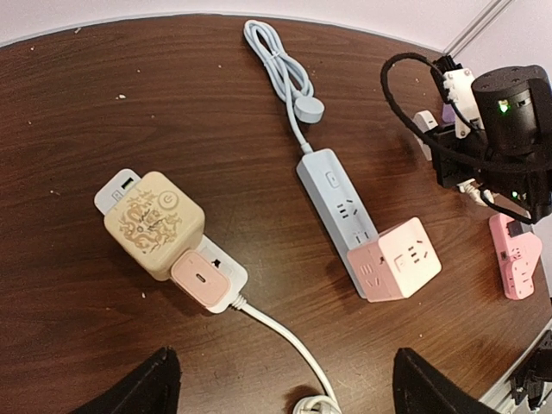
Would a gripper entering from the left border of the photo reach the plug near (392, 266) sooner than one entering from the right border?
no
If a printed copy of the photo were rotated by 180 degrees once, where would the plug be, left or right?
left
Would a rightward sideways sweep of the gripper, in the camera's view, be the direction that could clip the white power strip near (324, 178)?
yes
